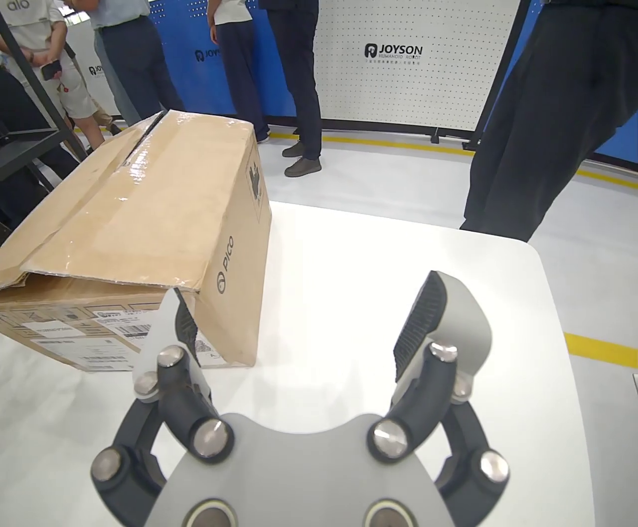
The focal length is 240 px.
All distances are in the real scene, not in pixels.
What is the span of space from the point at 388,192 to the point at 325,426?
1.563 meters

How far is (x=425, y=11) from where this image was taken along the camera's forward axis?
1.398 meters

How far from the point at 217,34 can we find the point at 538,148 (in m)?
1.936

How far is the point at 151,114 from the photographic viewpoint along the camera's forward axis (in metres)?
1.440

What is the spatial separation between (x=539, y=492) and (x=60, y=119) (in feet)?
3.871

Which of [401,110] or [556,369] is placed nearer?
[556,369]

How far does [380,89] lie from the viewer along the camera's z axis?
182.7cm

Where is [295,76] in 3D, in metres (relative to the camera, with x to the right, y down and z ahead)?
(-0.086, -1.100, 1.354)

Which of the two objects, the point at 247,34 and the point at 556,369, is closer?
the point at 556,369

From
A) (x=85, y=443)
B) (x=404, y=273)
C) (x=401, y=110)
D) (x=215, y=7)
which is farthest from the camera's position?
(x=401, y=110)

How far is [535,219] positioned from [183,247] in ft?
2.742

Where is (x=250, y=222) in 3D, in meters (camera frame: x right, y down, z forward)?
(-0.077, -0.051, 0.308)

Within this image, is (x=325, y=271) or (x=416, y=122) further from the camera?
(x=416, y=122)

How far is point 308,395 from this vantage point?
272mm

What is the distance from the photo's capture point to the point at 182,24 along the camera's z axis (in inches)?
70.97

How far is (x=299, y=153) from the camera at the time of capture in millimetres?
1909

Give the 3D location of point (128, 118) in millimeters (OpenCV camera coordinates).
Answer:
(-1147, -929, 1448)

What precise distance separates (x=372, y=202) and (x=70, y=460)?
1.567 meters

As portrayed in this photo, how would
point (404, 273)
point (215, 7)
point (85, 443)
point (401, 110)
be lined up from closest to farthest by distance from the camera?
point (85, 443), point (404, 273), point (215, 7), point (401, 110)

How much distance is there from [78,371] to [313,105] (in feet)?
5.456

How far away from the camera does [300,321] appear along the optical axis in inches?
12.87

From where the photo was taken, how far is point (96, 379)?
0.969 feet

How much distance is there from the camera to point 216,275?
199 mm
